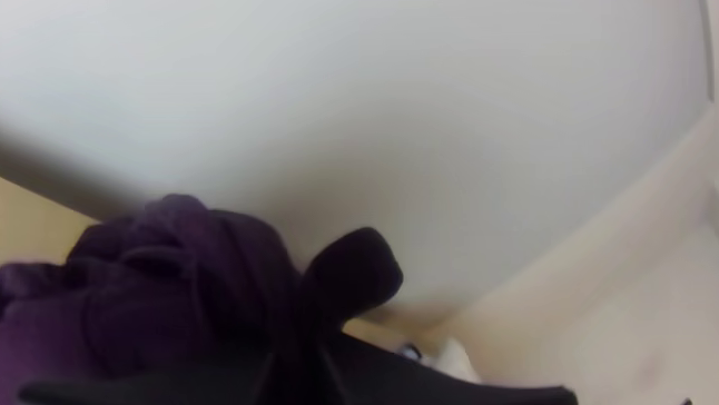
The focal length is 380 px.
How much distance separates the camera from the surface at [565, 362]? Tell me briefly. Looks like 1.599 m.
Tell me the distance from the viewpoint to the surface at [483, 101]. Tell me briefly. 0.677 m from the camera.
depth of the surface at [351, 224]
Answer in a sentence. The camera is 0.822 m from the surface at [351, 224].
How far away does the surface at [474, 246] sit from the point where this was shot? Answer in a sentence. Its depth is about 0.998 m.
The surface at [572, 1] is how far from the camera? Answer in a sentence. I'd say 0.561 m.
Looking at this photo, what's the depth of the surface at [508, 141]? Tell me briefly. Maybe 0.761 m.
